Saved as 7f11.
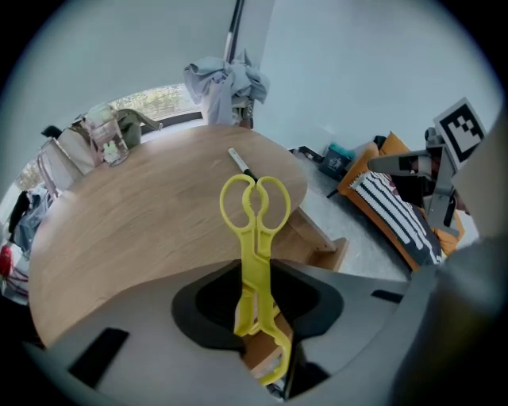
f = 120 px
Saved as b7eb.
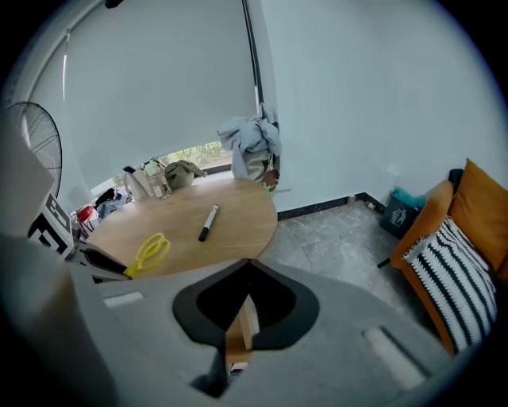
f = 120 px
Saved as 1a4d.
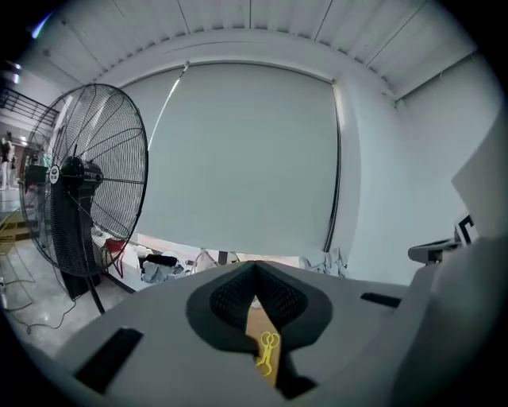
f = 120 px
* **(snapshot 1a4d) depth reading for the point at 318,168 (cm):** 94.7
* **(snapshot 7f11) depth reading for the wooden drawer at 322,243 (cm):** 26.6
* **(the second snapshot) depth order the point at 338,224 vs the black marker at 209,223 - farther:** point at 338,224
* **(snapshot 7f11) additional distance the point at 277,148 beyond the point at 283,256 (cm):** 10.7
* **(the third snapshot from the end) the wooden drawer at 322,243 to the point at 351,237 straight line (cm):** 76.7
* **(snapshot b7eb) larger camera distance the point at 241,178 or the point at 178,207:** point at 241,178
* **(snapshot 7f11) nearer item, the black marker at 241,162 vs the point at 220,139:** black marker at 241,162
